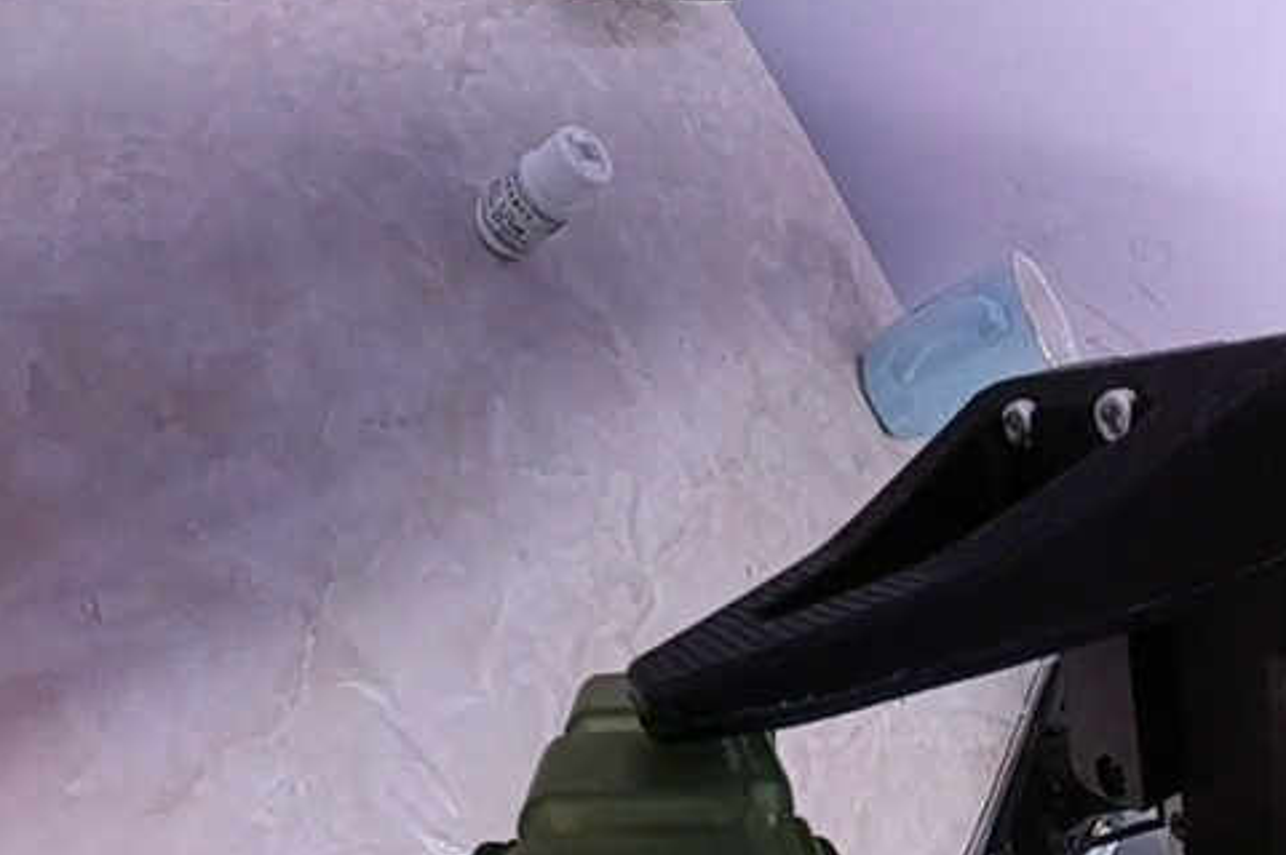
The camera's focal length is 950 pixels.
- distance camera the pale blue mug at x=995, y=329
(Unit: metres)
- Roughly 0.461 metres.
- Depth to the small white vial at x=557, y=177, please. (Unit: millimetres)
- Roughly 325 millimetres.
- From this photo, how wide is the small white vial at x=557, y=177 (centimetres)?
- Roughly 2.6 centimetres.
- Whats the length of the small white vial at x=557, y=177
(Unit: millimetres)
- Roughly 57 millimetres.
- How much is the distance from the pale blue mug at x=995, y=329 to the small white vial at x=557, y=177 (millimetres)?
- Roughly 254 millimetres.
